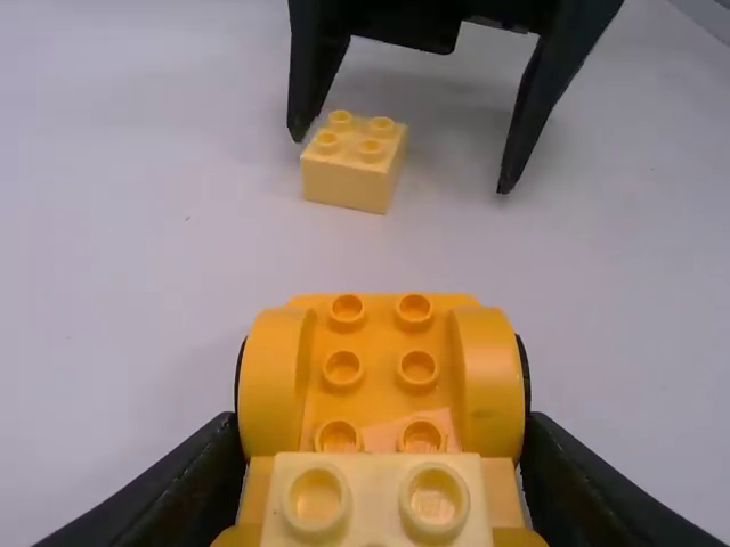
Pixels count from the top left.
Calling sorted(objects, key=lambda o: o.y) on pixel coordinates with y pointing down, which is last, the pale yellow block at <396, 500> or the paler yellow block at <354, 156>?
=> the pale yellow block
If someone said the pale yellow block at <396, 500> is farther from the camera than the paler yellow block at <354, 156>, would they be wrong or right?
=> wrong
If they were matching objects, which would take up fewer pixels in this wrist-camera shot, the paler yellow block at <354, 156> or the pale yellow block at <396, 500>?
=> the paler yellow block
